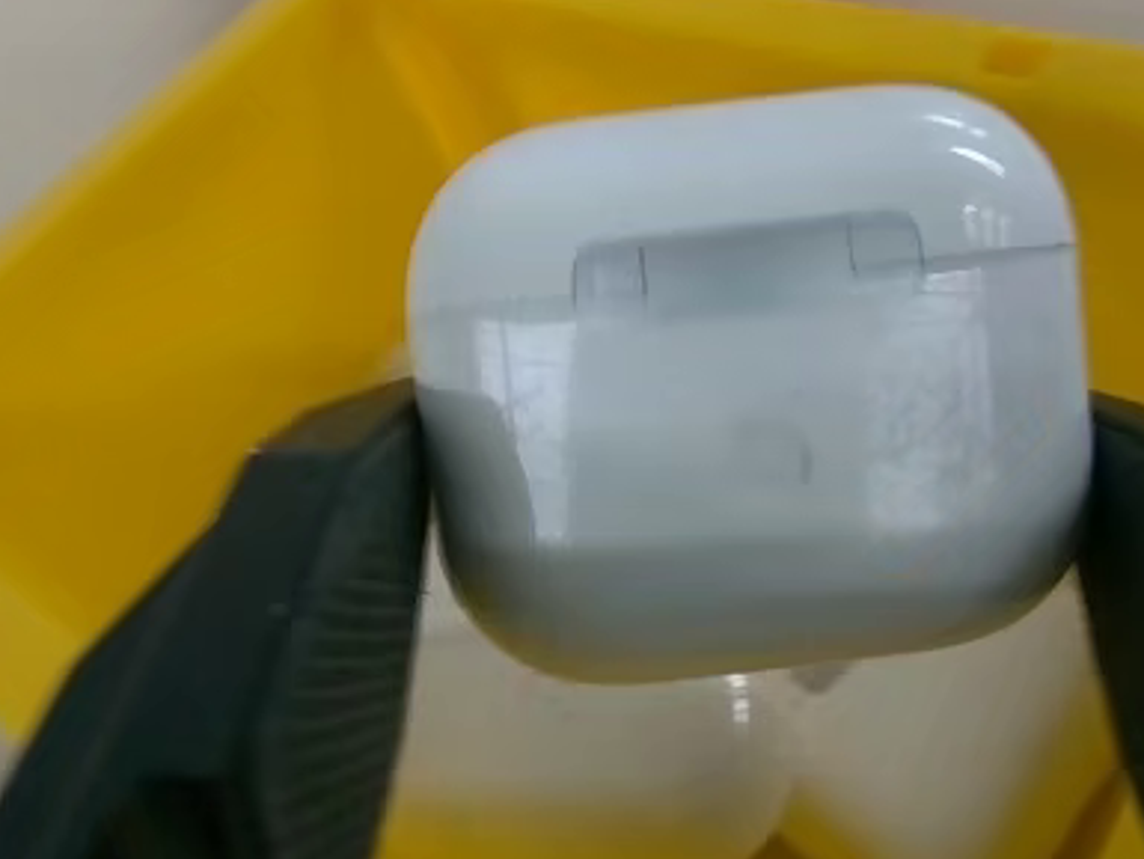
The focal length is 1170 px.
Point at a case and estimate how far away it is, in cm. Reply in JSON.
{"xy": [744, 370], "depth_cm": 8.6}
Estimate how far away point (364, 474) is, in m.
0.084
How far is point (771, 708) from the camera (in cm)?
13.5
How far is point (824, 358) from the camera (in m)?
0.085
